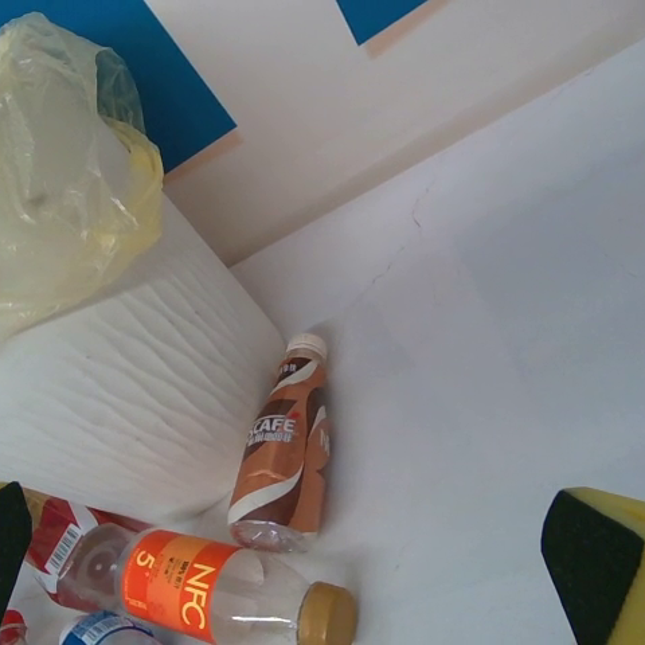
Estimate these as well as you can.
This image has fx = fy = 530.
Operator: If a depth image from this camera shows near things brighter, would the tan cap at pixel 328,617 appear darker than the white cap at pixel 309,344?
Robot: no
Operator: Would the thin yellowish liner bag at pixel 12,202 sit on the left once the photo is rotated through 180 degrees?
Robot: no
Operator: Counting pixel rows from the top of the image, which of the white cap at pixel 309,344 or the tan cap at pixel 328,617 has the higher row index?
Robot: the tan cap
